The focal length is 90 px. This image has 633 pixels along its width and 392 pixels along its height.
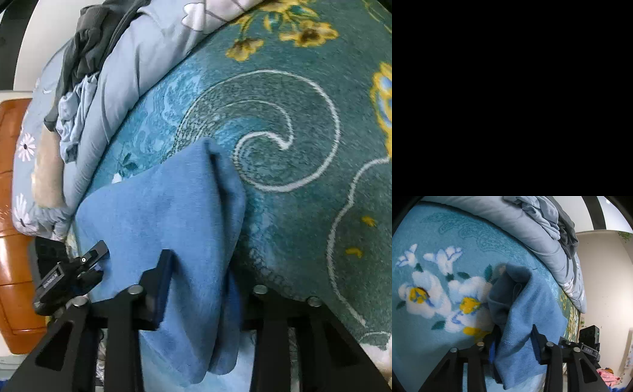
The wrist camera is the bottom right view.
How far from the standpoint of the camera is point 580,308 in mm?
667

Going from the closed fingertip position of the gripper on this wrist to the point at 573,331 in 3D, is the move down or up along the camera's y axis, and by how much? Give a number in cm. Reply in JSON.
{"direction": "down", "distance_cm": 21.8}

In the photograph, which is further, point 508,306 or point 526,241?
point 526,241

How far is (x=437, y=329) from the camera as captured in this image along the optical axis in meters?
0.072

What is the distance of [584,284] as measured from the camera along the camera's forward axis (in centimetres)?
167.2

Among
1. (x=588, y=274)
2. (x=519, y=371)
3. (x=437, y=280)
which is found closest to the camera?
(x=437, y=280)

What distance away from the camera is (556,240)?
0.193 meters

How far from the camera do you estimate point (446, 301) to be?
82mm

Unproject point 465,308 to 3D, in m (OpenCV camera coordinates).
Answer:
(-0.056, 0.008, 0.098)

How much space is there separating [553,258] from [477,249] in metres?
0.182

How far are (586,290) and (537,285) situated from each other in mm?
2255

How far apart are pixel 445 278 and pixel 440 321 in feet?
0.155

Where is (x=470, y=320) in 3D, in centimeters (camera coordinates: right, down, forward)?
(-5.2, 2.4, 10.2)

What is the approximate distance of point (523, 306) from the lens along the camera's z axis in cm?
10.1

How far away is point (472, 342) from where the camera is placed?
0.102 meters

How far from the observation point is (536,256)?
207mm

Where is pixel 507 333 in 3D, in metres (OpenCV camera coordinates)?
(-0.006, 0.032, 0.089)

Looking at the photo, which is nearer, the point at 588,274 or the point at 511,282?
the point at 511,282

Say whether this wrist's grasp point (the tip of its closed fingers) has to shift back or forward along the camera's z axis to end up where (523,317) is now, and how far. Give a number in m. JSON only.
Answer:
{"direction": "back", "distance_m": 0.031}

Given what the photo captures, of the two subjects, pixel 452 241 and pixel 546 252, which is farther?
pixel 546 252

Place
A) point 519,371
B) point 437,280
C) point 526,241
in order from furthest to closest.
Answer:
point 526,241 → point 519,371 → point 437,280

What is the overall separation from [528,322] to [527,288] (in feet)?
0.124

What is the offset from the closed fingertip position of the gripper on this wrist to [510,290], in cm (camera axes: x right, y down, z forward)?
(-0.3, -5.0, 0.0)

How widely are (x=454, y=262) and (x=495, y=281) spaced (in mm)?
64

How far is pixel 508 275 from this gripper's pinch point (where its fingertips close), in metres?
0.074

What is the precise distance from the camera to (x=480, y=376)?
1.65 inches
